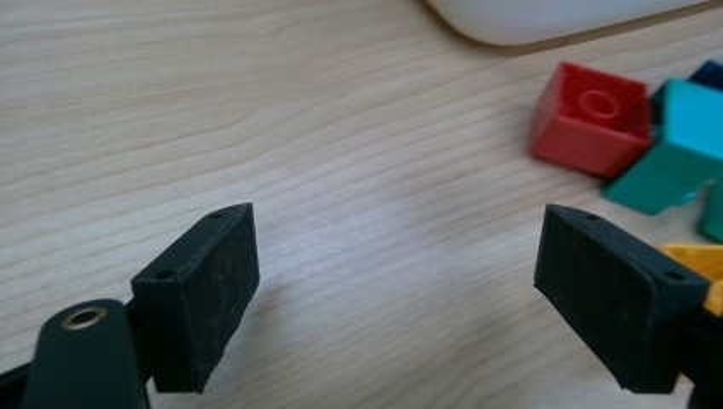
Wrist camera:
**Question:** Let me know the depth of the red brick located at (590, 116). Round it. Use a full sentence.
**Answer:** The distance from the camera to the red brick located at (590, 116) comes out to 13 cm.

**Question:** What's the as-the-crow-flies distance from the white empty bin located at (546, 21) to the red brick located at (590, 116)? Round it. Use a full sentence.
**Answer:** The white empty bin located at (546, 21) and the red brick located at (590, 116) sit about 5 cm from each other.

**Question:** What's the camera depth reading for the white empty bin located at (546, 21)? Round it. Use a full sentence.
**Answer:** From where the picture was taken, the white empty bin located at (546, 21) is about 15 cm away.

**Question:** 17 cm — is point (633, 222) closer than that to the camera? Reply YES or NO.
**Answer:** YES

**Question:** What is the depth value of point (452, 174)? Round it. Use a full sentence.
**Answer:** As far as I can tell, point (452, 174) is 13 cm from the camera.

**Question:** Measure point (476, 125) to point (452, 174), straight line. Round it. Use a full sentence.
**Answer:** The distance separating point (476, 125) and point (452, 174) is roughly 3 cm.

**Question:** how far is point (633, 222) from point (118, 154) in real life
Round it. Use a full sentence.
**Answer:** A string stretched from point (118, 154) to point (633, 222) would measure 18 cm.

